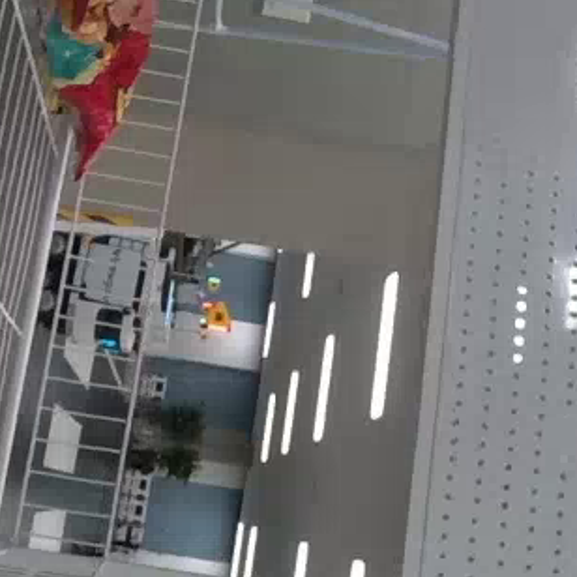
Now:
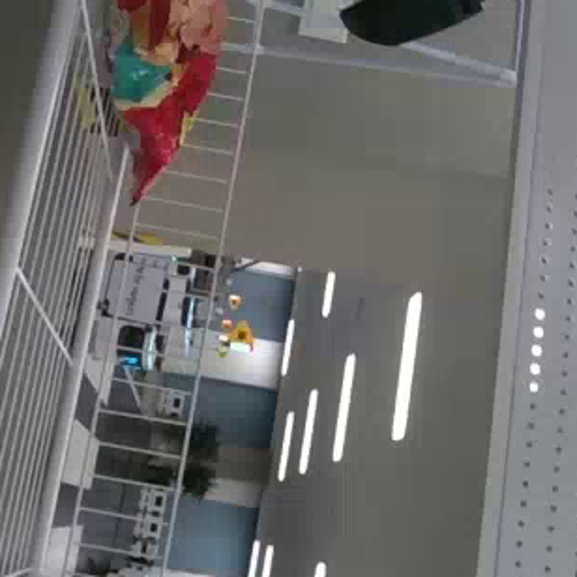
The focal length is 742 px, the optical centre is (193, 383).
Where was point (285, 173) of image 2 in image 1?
[251, 152]
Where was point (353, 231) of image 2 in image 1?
[320, 210]
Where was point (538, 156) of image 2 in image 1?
[467, 129]
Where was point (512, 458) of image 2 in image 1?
[441, 417]
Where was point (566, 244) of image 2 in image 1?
[495, 213]
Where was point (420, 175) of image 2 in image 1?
[383, 153]
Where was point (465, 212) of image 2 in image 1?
[429, 189]
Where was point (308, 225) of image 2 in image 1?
[276, 205]
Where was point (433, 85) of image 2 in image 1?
[395, 63]
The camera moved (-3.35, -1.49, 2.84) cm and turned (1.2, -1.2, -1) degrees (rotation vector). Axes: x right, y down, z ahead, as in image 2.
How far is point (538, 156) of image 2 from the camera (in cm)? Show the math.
In image 1: (467, 129)
Lens distortion: small
With the camera's turn undone = (467, 129) rotated by (-1.2, 1.2, 1) degrees = (487, 149)
Disparity in x = 487 - 538 = -51 px
Pixels from centre = 487 - 193 = 294 px
Depth = (focal length * move right - pixels from centre * move ahead) / disparity = (742 * (-3.35) - 294 * 2.84) / (-51) = (-2485.7 - 834.96) / (-51) = -3320.66 / (-51) = 65.1 cm
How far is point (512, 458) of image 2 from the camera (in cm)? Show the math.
In image 1: (441, 417)
Lens distortion: small
With the camera's turn undone = (441, 417) rotated by (-1.2, 1.2, 1) degrees = (458, 437)
Disparity in x = 458 - 512 = -54 px
Pixels from centre = 458 - 193 = 265 px
Depth = (focal length * move right - pixels from centre * move ahead) / disparity = (742 * (-3.35) - 265 * 2.84) / (-54) = (-2485.7 - 752.6) / (-54) = -3238.3 / (-54) = 60.0 cm
